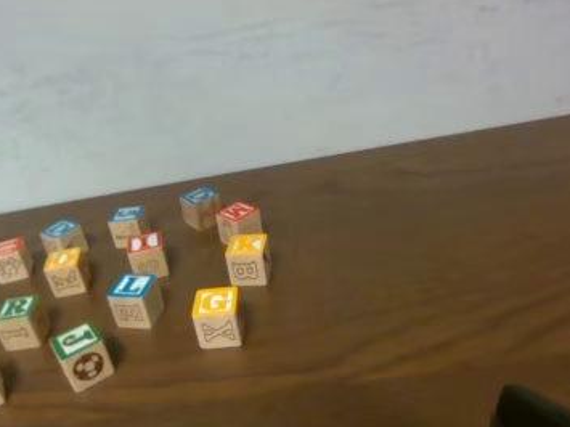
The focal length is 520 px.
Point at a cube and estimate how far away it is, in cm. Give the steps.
Pixel: (81, 352)
Opposite edges: (71, 329), (96, 383)
Apparent size = √((96 - 71)² + (383 - 329)²) = 60 px
Actual size ≈ 4.0 cm
Distance from the camera = focal length · actual size / apparent size = 520 · 4.0 / 60 = 34.7 cm
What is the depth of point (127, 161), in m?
0.613
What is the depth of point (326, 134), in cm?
60.0
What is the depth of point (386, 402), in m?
0.295
